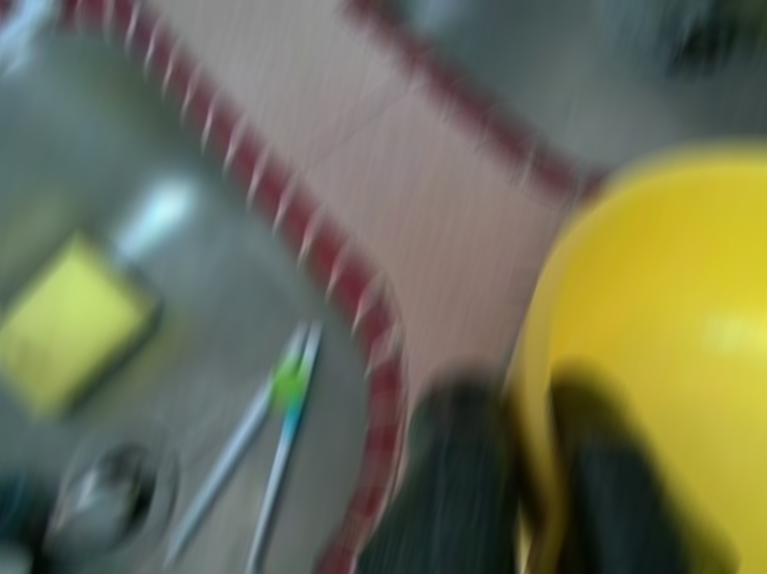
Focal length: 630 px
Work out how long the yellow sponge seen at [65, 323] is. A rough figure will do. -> about 10 cm
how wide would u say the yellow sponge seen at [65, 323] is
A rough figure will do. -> about 7 cm
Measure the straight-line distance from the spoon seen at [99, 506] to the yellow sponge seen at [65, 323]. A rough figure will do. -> about 12 cm
